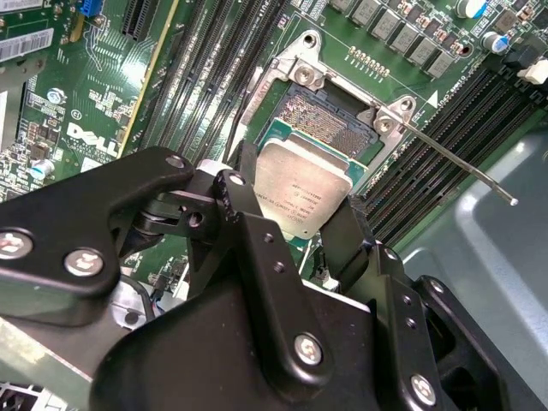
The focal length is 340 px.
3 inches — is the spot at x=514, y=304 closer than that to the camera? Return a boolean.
False

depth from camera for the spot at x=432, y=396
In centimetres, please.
6.8 centimetres.

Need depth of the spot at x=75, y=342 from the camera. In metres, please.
0.058 metres.

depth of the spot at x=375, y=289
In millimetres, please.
102 millimetres.

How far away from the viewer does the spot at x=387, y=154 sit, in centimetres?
17.7 centimetres.

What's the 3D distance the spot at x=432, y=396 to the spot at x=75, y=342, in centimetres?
6.9 centimetres.

